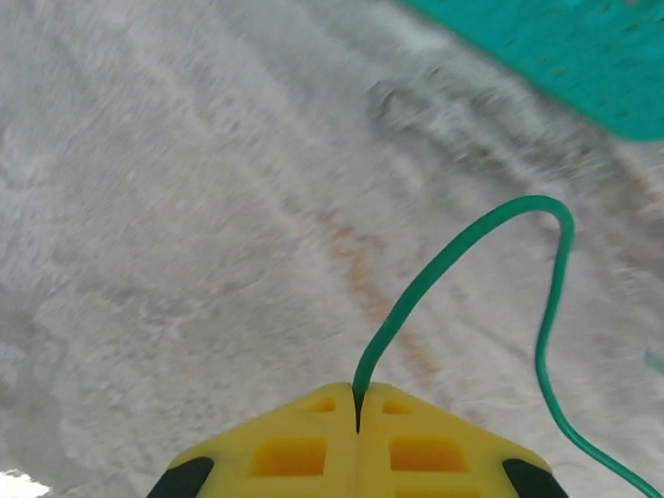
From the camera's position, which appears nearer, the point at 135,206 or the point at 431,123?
the point at 135,206

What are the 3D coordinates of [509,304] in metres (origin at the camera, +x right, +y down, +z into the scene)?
(0.069, 0.022, 0.179)

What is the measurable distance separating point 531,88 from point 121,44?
167 mm

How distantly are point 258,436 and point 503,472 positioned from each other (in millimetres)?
36

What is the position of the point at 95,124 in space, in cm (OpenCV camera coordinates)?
(-8.1, -4.3, 15.9)

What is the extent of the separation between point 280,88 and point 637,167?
0.538 ft

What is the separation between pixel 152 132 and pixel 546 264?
0.159m

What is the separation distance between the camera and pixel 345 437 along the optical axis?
0.230 ft

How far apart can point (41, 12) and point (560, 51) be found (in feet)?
0.610

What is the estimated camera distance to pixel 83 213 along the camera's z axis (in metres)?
0.153

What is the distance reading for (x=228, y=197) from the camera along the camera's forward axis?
6.44 inches

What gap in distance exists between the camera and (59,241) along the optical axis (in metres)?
0.150

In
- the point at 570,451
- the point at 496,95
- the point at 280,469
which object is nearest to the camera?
the point at 280,469

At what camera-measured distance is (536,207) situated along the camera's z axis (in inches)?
7.44

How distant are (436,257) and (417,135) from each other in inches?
1.98

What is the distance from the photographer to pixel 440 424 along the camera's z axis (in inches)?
2.89

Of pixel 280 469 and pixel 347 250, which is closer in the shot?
pixel 280 469

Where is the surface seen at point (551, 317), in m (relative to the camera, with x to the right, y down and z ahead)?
(0.088, 0.027, 0.181)

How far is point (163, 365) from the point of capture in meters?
0.150

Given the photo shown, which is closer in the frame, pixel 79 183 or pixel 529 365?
pixel 79 183

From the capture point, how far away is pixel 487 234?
183 mm

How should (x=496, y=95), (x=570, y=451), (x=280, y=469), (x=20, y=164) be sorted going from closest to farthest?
(x=280, y=469), (x=20, y=164), (x=570, y=451), (x=496, y=95)

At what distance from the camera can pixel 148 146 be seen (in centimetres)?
16.1
